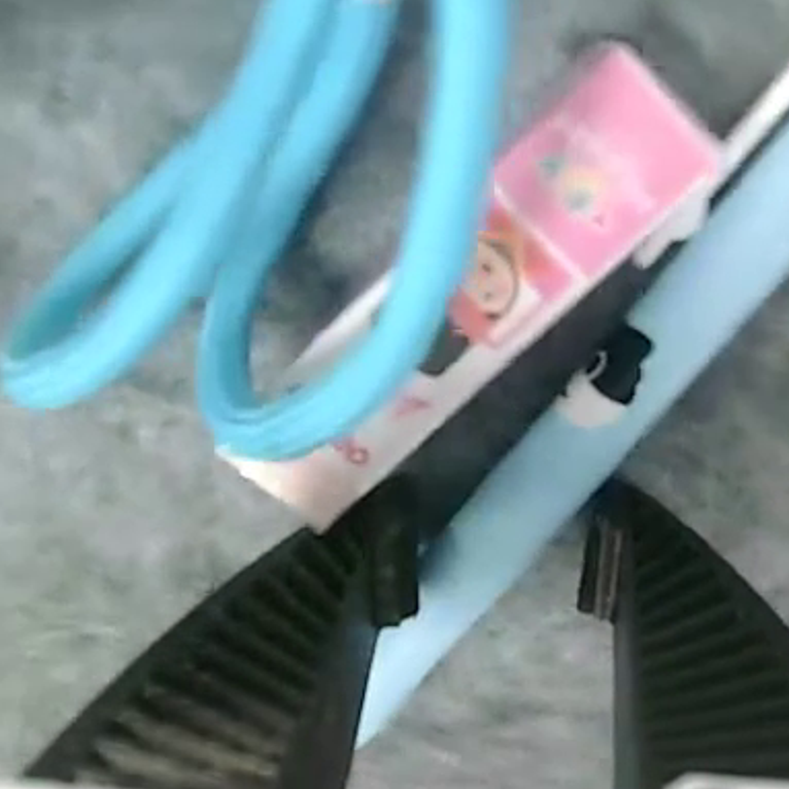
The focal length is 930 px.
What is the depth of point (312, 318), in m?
0.110
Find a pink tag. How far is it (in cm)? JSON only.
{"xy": [616, 157], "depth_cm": 8.7}
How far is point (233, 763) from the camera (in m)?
0.080
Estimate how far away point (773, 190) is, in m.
0.095
